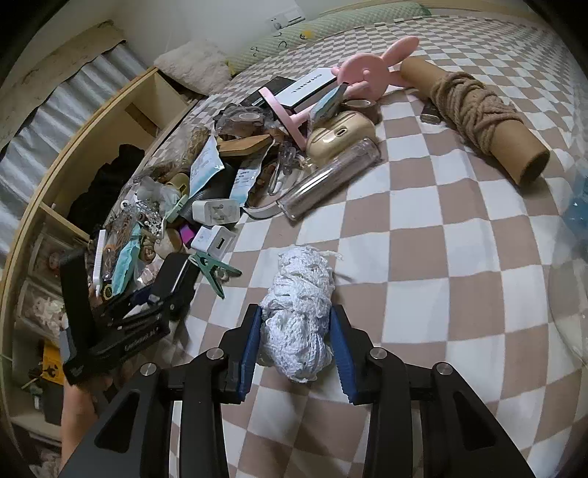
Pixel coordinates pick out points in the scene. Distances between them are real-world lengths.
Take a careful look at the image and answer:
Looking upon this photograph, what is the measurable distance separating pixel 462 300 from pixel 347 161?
143 millimetres

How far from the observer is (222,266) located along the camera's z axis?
0.201 metres

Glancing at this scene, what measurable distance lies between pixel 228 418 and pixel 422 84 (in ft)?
1.175

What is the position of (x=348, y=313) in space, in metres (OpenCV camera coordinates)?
(0.033, 0.038, 0.136)

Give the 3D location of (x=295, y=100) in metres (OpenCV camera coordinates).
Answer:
(0.000, -0.191, 0.239)

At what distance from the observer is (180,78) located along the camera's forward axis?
62.4 centimetres

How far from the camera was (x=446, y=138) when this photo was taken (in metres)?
0.157

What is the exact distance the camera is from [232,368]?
0.073 m

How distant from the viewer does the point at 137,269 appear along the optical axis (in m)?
0.271

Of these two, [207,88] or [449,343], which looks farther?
[207,88]

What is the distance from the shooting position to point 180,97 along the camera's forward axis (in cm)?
71.4

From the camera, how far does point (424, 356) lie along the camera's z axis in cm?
9.9

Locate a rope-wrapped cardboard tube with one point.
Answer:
[478, 114]

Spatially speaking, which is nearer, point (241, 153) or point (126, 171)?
point (241, 153)

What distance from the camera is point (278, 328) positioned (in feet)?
0.346

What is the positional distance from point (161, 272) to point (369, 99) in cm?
32.7

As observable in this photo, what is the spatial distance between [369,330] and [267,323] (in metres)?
0.060

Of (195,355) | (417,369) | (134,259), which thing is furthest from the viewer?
(134,259)
